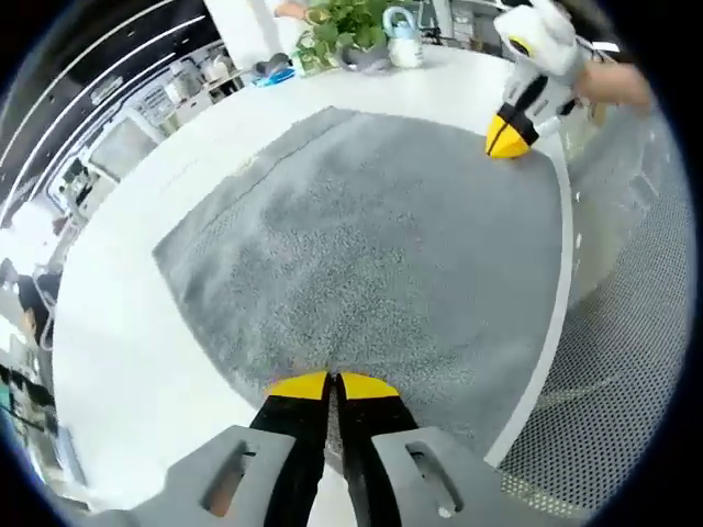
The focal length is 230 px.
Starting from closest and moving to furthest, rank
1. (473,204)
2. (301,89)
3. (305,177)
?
(473,204) → (305,177) → (301,89)

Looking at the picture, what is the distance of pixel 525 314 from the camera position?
117mm

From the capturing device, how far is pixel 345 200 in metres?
0.192

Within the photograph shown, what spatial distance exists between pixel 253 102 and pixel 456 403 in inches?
29.25

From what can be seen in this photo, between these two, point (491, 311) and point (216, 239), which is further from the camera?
point (216, 239)

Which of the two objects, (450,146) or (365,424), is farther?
(450,146)

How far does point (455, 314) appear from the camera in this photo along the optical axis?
0.127 meters

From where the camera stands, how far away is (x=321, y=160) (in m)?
0.233

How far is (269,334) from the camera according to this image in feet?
0.461

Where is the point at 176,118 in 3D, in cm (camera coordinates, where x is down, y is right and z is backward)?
(-159.2, -177.3, -161.7)

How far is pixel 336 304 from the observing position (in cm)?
14.4

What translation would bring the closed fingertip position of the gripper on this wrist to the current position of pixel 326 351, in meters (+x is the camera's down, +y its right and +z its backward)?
(-0.001, -0.006, -0.005)

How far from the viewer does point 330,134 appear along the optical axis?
0.265m

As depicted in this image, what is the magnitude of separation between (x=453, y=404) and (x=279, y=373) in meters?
0.102

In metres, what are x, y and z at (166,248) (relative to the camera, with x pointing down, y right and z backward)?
(-0.022, -0.209, -0.219)

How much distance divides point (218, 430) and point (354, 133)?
0.328 meters

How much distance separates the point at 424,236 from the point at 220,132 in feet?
1.659

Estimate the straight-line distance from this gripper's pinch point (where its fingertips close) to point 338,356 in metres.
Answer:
0.003

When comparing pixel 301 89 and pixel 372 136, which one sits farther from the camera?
pixel 301 89

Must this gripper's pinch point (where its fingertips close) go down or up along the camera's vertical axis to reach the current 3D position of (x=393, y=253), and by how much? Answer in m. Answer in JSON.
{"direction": "up", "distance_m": 0.060}

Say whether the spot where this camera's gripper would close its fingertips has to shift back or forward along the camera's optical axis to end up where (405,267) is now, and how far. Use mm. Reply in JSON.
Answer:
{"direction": "forward", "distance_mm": 26}

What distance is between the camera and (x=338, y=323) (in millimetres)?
137

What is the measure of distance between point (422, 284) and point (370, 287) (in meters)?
0.033

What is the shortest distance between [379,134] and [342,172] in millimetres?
87

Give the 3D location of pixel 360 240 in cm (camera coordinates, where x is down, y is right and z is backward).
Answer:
(-1.9, 1.3, -16.7)

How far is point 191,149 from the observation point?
15.99 inches

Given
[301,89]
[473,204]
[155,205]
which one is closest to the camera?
[473,204]
